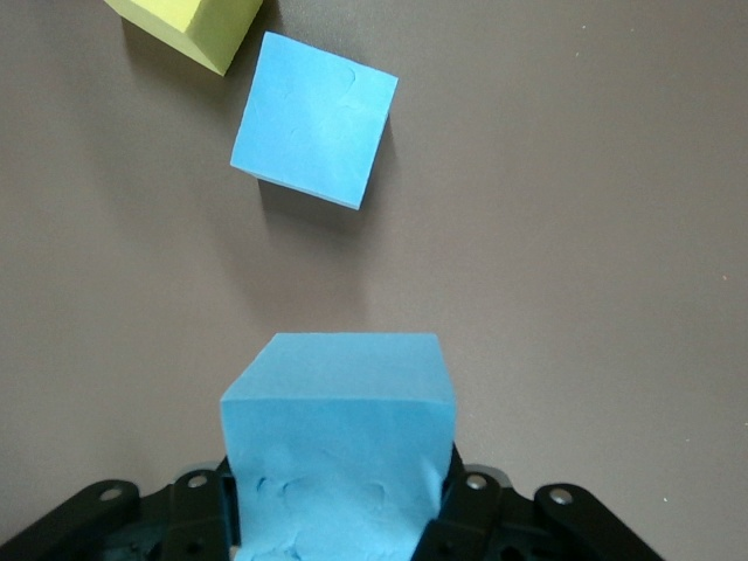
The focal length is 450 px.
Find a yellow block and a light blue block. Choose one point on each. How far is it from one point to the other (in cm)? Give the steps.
Yellow block: at (206, 29), depth ≈ 20.5 cm
Light blue block: at (318, 105), depth ≈ 19.8 cm
Gap across the image ≈ 6.4 cm
Depth gap = 20.5 - 19.8 = 0.7 cm
Distance = sqrt(gap across the image^2 + depth gap^2) = sqrt(6.4^2 + 0.7^2) = 6.4 cm
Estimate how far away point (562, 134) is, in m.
0.264
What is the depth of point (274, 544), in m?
0.121
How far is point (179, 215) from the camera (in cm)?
25.9
